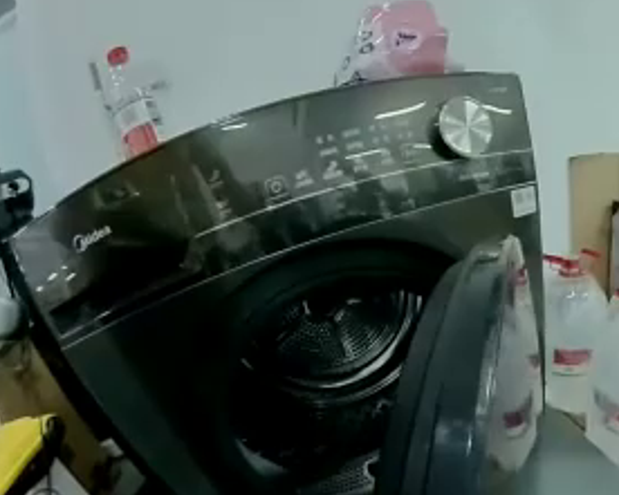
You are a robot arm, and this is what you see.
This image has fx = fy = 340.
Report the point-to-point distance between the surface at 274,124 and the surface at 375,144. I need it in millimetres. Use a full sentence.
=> The surface at 274,124 and the surface at 375,144 are 97 millimetres apart.
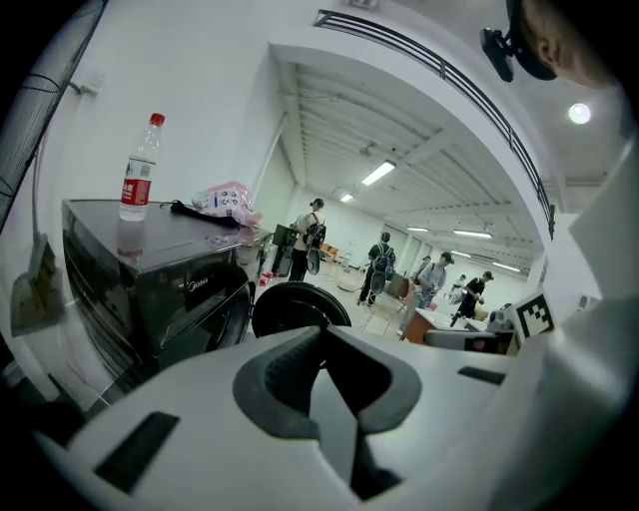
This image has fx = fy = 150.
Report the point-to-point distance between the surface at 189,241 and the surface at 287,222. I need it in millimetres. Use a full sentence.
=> The surface at 189,241 and the surface at 287,222 are 4950 millimetres apart.
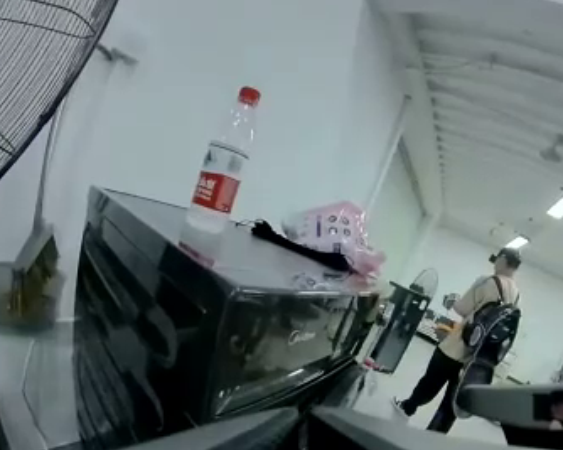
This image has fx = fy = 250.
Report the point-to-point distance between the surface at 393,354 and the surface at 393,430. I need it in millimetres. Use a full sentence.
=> The surface at 393,354 and the surface at 393,430 are 3195 millimetres apart.
